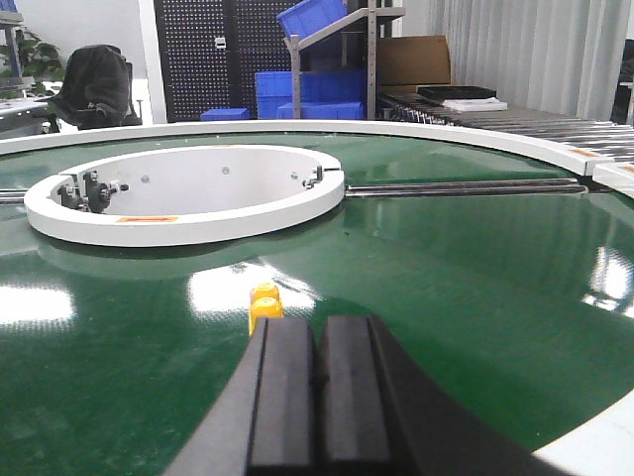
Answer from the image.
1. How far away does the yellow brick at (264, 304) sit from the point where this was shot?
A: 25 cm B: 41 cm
B
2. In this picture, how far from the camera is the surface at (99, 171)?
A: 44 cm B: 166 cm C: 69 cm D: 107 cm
D
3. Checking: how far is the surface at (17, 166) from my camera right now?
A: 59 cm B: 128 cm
B
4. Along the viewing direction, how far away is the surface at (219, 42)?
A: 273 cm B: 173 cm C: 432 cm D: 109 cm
C
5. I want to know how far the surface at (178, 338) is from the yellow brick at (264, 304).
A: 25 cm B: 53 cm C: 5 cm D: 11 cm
D
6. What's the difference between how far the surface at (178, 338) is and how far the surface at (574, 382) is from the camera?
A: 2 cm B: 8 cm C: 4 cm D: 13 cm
B
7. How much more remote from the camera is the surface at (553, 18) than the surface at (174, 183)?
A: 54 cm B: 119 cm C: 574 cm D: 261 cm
B
